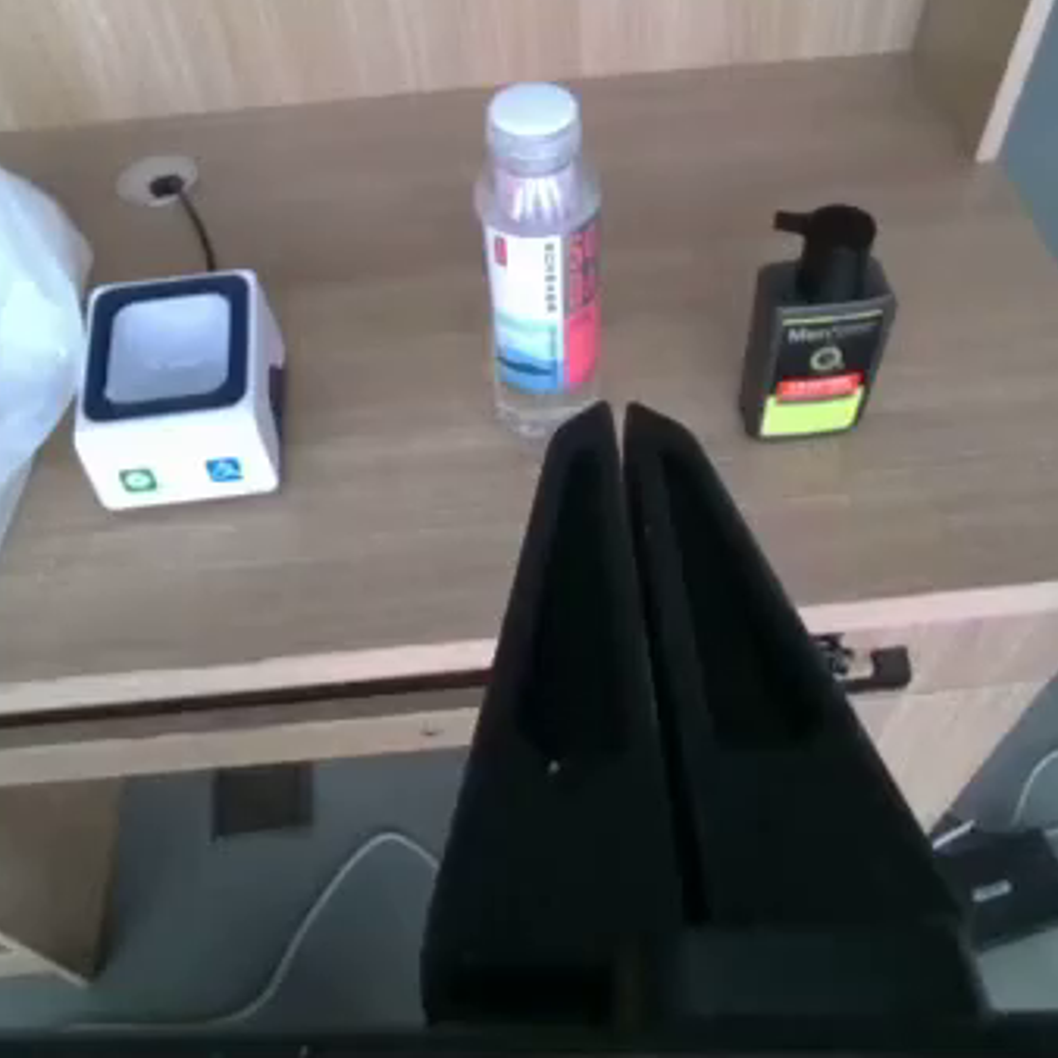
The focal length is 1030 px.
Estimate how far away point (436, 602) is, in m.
0.53
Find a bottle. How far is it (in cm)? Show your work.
Pixel: (536, 186)
Edges: (486, 261), (599, 261)
Size in the image = 599 - 486 = 113 px
True size ≈ 5.4 cm
Depth = focal length * true size / size in the image = 1030 * 5.4 / 113 = 49.2 cm
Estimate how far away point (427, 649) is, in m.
0.52
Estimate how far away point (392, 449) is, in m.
0.59
